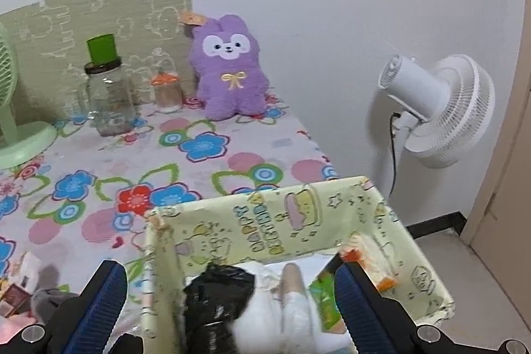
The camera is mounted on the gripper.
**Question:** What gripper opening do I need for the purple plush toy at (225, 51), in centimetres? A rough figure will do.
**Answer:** About 12 centimetres across.

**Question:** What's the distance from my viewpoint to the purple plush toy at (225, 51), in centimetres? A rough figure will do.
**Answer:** That's 60 centimetres.

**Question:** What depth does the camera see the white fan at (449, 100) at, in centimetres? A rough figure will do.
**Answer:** Roughly 60 centimetres from the viewpoint.

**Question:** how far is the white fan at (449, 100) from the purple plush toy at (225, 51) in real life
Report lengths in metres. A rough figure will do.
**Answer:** It comes to 0.50 metres.

